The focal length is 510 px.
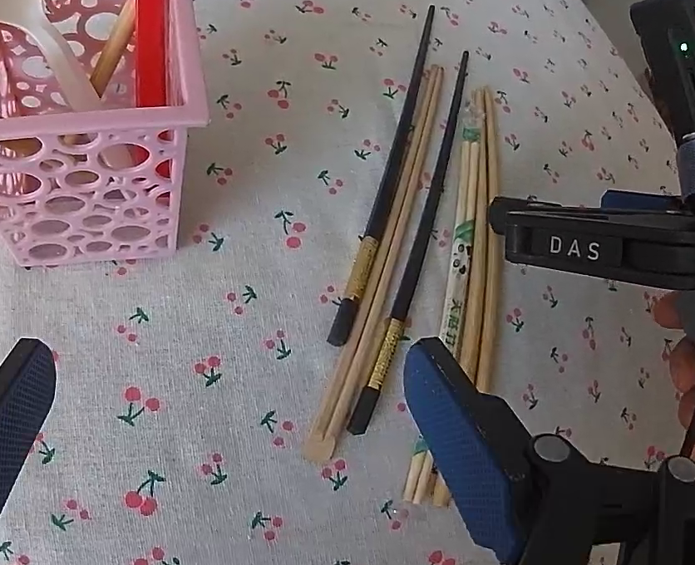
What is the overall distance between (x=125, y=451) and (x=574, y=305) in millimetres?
237

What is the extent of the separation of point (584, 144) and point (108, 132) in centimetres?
31.6

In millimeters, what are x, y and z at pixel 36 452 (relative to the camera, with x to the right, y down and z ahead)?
(-112, 70, 160)

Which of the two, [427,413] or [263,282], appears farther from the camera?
[263,282]

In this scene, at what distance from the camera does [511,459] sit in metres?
0.082

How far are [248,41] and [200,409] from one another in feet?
0.646

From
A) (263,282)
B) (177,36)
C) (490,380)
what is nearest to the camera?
(177,36)

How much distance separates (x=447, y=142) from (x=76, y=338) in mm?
212

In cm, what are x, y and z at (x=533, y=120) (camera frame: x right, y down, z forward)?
(12.9, -10.2, 31.4)

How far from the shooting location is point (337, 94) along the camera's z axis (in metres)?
0.266

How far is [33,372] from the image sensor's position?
9.1 cm

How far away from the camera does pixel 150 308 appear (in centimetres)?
19.5

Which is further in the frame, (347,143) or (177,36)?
(347,143)

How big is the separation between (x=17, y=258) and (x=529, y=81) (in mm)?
335

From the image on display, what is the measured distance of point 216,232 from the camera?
0.709 ft

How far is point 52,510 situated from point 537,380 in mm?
225

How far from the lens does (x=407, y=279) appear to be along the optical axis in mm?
236

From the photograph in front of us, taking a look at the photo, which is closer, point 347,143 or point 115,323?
point 115,323

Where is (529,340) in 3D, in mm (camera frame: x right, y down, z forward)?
(95, 31, 252)

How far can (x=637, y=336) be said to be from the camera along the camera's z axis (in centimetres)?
28.0

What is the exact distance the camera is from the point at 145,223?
0.172 meters

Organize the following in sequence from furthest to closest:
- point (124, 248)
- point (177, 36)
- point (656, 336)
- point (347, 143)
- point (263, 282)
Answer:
point (656, 336) > point (347, 143) > point (263, 282) > point (124, 248) > point (177, 36)

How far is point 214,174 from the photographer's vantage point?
22.4 cm
